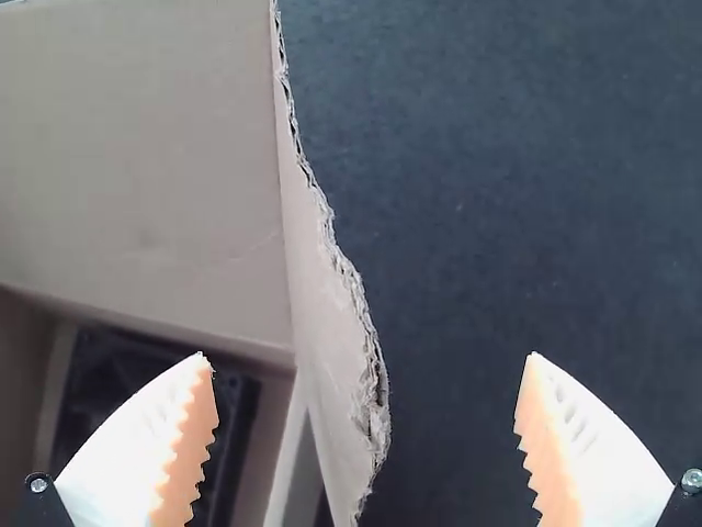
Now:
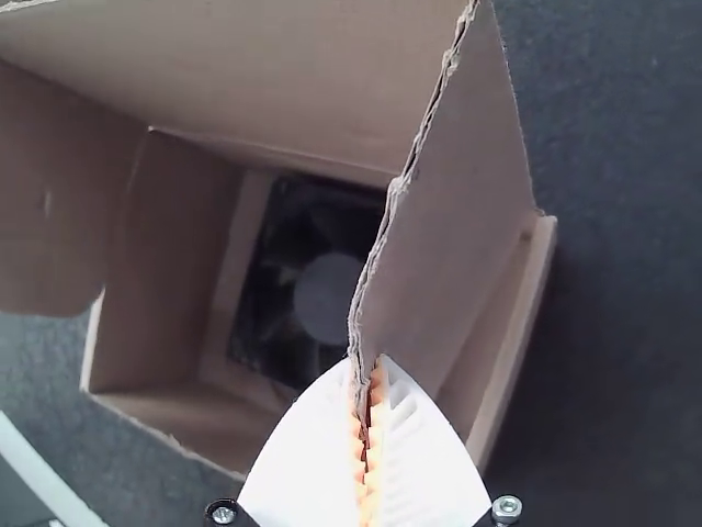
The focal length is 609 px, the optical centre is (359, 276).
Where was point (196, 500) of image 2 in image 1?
out of view
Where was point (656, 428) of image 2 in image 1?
out of view
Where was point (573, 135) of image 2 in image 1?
[368, 288]
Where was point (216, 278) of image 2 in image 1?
[37, 419]
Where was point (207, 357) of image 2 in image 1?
hidden
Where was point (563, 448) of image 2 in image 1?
out of view
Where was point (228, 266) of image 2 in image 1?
[47, 408]
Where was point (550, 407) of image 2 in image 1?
out of view
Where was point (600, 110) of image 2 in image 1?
[398, 261]
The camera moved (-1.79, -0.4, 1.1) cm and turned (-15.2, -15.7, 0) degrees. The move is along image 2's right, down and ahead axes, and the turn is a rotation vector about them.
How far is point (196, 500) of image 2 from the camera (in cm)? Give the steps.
Same point in image 1: out of view, so can't triangulate
Depth by eye ≈ 32.8 cm
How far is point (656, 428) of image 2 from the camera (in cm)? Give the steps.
Same point in image 1: out of view, so can't triangulate
Depth by eye ≈ 24.5 cm
